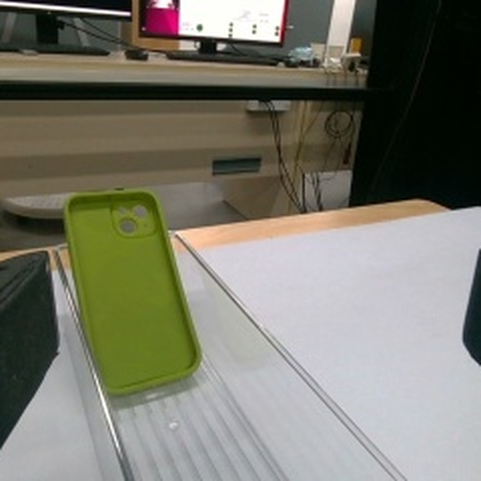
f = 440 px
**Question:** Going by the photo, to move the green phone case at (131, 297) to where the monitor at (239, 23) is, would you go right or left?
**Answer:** Right

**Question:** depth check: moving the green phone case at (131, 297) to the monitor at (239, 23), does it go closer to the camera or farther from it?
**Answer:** Farther

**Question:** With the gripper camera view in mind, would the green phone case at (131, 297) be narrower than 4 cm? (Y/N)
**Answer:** N

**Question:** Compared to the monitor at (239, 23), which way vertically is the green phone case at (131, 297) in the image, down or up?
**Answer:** Down

